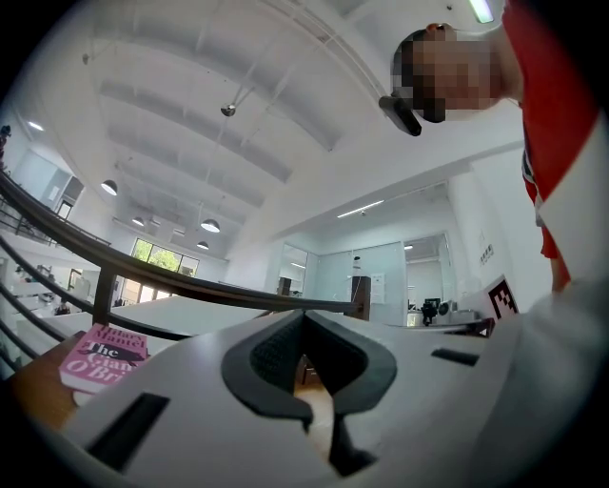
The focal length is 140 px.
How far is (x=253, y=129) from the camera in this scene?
2446 mm

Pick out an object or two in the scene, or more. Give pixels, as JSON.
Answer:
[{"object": "pink book", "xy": [100, 357]}]

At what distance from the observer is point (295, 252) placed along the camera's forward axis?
4540 mm

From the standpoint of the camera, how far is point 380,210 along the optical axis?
3.62 metres

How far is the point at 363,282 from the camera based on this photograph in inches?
52.36

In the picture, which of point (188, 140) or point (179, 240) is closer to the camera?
point (188, 140)

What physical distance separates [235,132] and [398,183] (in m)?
3.30

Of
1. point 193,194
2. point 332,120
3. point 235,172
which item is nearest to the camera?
point 332,120

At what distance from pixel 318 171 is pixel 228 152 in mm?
2280

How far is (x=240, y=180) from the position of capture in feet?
12.66

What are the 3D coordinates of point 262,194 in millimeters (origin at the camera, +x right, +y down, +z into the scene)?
(-1364, -1543, 4447)

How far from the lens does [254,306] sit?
605 millimetres

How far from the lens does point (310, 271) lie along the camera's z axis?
4.63 m

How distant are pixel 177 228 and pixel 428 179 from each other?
7.98 metres

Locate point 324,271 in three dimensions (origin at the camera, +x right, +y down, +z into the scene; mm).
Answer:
(640, 930, 4507)

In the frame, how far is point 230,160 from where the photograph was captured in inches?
125.44

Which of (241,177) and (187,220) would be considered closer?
(241,177)

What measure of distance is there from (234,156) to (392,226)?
14.274ft
